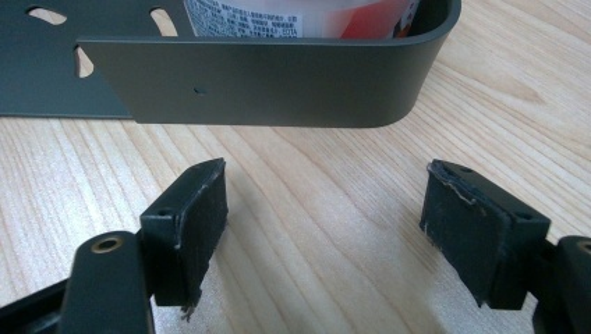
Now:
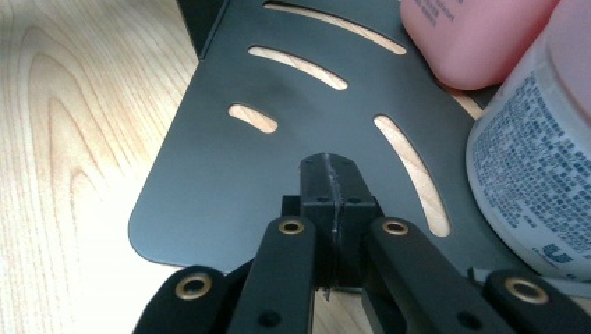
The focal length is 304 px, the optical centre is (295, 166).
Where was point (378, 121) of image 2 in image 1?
[156, 11]
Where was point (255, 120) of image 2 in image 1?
[51, 14]
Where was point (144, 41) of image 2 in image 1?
out of view
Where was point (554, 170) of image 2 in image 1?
out of view
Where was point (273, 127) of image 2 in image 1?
[65, 18]
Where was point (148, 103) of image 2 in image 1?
out of view
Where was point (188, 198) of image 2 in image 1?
out of view
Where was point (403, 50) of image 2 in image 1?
out of view
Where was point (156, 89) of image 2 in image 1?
out of view
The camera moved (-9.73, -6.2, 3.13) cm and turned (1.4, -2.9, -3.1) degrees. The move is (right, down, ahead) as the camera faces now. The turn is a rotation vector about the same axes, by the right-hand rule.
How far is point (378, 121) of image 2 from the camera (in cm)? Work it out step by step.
In image 1: (156, 11)
Lens distortion: small
Corrected for the turn = (156, 11) rotated by (-1.4, 2.9, 3.1) degrees = (184, 17)
Shift in x = 184 − 378 = -194 px
Pixels from centre = 184 − 295 = -111 px
Depth = (focal length × move right − pixels from centre × move ahead) / shift = (304 × (-9.73) − (-111) × 3.13) / (-194) = (-2957.92 − (-347.43)) / (-194) = -2610.49 / (-194) = 13.5 cm
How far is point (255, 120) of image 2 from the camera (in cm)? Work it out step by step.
In image 1: (51, 14)
Lens distortion: small
Corrected for the turn = (51, 14) rotated by (-1.4, 2.9, 3.1) degrees = (86, 17)
Shift in x = 86 − 255 = -169 px
Pixels from centre = 86 − 295 = -209 px
Depth = (focal length × move right − pixels from centre × move ahead) / shift = (304 × (-9.73) − (-209) × 3.13) / (-169) = (-2957.92 − (-654.17)) / (-169) = -2303.75 / (-169) = 13.6 cm
